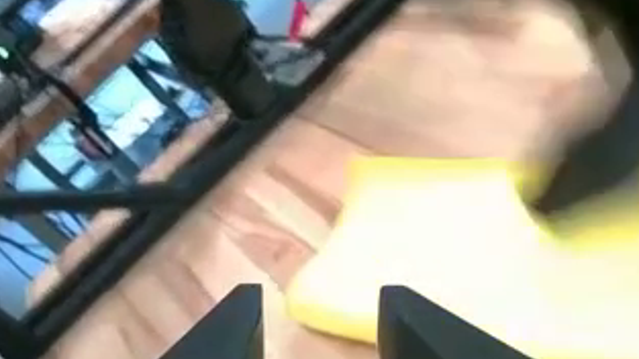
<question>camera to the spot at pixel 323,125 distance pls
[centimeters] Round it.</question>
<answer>67 cm</answer>
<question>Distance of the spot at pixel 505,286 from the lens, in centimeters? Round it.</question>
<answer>40 cm</answer>
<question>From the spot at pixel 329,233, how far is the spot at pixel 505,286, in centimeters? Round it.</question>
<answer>17 cm</answer>
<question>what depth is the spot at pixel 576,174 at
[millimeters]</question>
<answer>210 mm</answer>
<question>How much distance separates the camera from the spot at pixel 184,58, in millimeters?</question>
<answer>649 mm</answer>
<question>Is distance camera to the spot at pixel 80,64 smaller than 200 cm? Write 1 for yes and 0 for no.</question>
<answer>1</answer>
